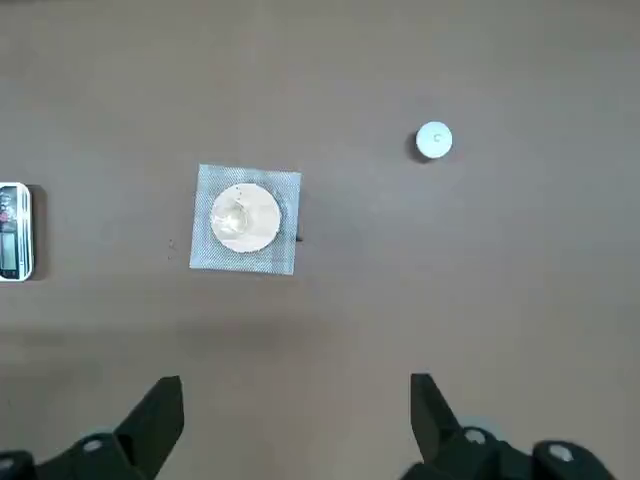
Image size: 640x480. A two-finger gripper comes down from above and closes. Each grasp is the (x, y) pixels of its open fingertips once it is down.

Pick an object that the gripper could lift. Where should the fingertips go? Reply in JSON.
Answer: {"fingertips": [[414, 125], [443, 162]]}

